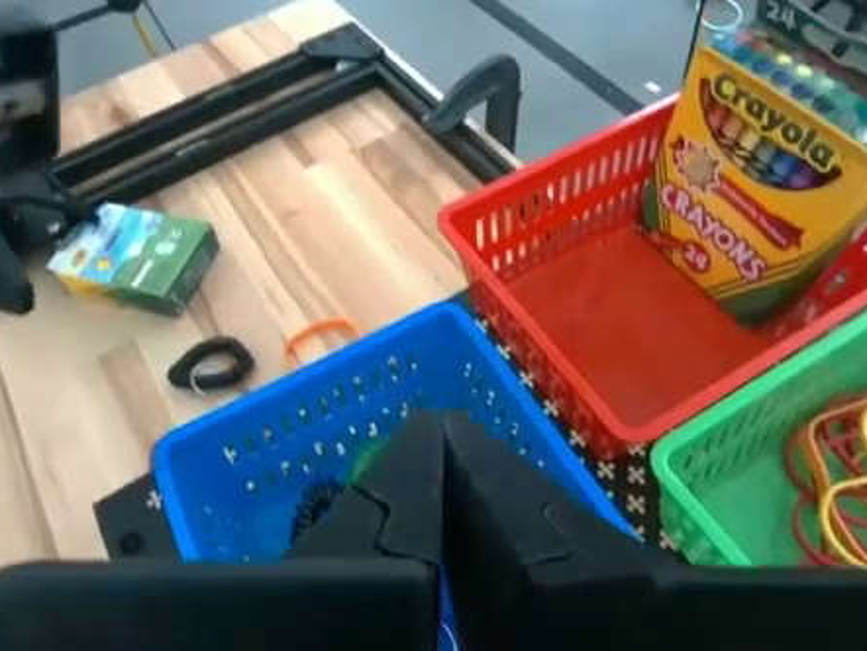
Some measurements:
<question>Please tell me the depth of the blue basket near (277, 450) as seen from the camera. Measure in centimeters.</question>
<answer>About 22.5 centimeters.</answer>
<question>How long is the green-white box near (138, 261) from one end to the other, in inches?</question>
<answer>About 4.4 inches.</answer>
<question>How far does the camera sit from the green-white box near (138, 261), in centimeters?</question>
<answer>About 46.6 centimeters.</answer>
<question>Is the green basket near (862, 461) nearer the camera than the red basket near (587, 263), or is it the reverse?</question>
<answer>The green basket.</answer>
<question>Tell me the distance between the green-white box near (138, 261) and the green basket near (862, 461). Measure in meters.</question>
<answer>About 0.437 meters.</answer>
